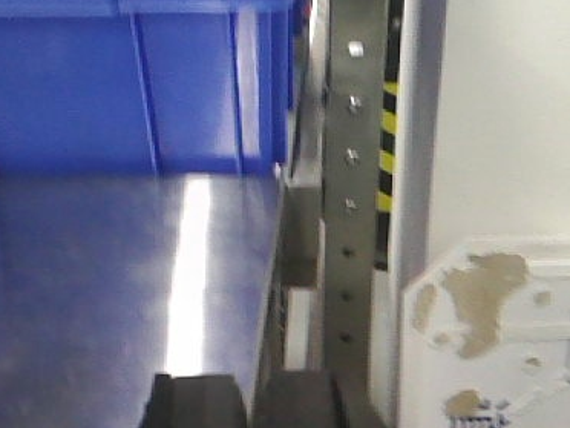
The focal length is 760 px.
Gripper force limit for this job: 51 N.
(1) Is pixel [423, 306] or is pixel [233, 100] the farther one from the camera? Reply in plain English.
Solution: I think pixel [423, 306].
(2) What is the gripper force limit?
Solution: 51 N
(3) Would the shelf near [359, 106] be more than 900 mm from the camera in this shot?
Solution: no
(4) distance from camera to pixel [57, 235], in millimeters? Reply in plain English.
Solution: Roughly 487 mm from the viewpoint.
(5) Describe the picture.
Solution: A blue plastic bin sits on a shiny flat surface, beside a metal upright with a row of holes and a white panel with patches of worn or torn tan material, with dark gripper tips at the bottom edge.
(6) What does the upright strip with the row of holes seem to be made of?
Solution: It seems to be made of metal.
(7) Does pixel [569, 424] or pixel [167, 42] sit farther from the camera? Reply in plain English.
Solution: It would be pixel [569, 424].
